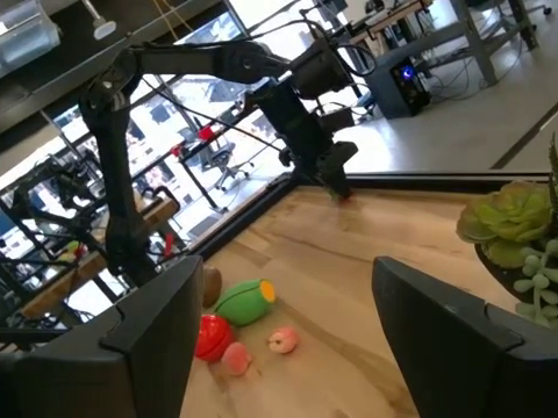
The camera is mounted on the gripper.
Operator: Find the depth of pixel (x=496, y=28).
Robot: 127.5 inches
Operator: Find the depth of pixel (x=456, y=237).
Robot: 15.6 inches
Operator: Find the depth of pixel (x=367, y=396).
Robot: 11.6 inches
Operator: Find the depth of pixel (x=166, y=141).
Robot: 168.2 inches
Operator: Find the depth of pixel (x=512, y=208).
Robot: 10.1 inches
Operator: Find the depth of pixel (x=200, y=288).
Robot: 3.8 inches
